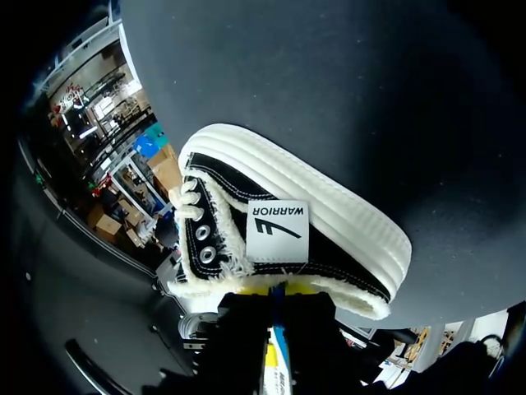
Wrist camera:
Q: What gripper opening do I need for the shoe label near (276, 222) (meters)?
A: ~0.035m
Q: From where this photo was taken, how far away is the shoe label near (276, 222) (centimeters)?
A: ~9.6cm
